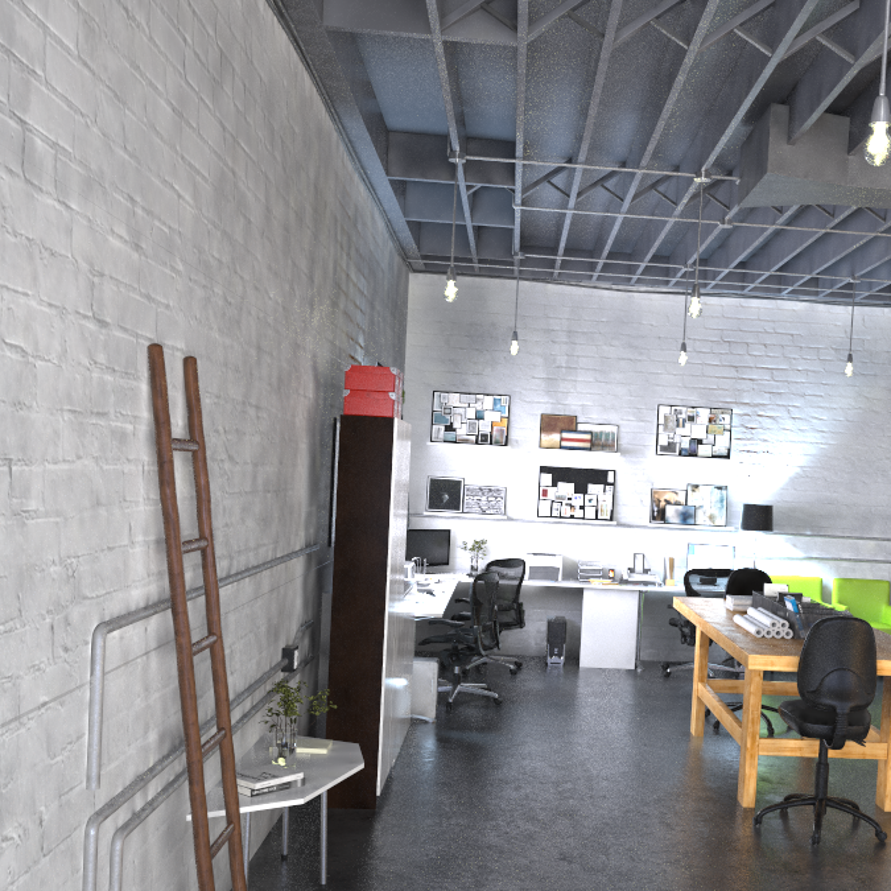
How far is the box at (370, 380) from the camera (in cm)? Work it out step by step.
Endpoints: (344, 377), (402, 381)
Physical size ≈ 30.3 cm
Apparent size = sqrt((402 - 344)^2 + (381 - 377)^2) = 58 px
Focal length ≈ 1170 px
Distance = focal length * physical size / apparent size = 1170 * 30.3 / 58 = 611.2 cm
